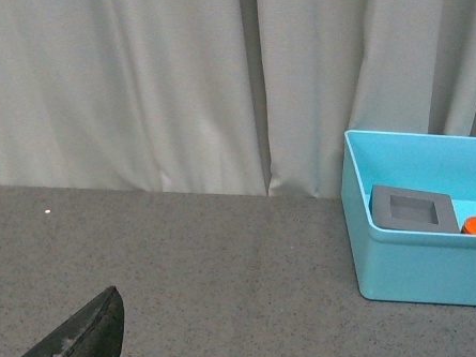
[INFO] distance from camera to the box located at (402,265): 43 cm
